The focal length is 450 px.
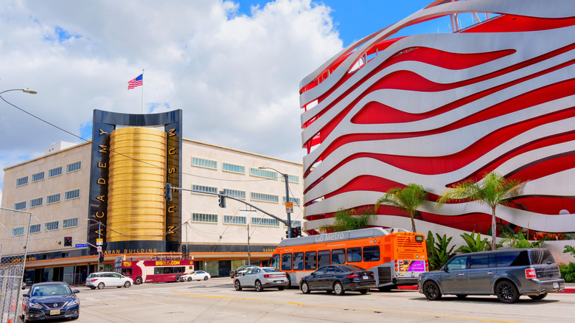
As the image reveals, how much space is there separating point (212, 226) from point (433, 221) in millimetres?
41504

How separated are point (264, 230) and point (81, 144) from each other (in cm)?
3300

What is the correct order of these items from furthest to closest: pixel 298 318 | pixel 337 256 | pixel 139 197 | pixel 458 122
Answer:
pixel 139 197
pixel 458 122
pixel 337 256
pixel 298 318

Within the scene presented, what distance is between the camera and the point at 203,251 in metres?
67.8

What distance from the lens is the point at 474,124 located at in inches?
1345

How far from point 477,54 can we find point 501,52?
180cm

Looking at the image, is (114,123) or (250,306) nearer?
(250,306)

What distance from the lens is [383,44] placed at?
1843 inches

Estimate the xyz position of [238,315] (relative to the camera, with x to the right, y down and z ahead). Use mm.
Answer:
(-1704, 5342, 15648)

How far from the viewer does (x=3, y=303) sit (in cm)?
1119

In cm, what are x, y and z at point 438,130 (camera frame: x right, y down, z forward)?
(1247, -258, 3706)

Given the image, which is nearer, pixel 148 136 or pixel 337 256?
pixel 337 256

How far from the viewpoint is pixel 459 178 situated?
35.0 meters

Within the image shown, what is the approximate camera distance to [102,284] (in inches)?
1800

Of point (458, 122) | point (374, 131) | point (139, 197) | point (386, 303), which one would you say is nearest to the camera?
point (386, 303)

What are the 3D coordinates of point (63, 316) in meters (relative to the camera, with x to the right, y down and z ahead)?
(-7.83, 5.43, 15.77)

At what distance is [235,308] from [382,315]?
6.74 metres

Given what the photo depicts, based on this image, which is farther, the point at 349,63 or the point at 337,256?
the point at 349,63

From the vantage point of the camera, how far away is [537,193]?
29.4m

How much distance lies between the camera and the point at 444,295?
19328 millimetres

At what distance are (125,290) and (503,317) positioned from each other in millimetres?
34979

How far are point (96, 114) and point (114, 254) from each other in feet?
73.5

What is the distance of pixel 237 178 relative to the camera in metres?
75.5
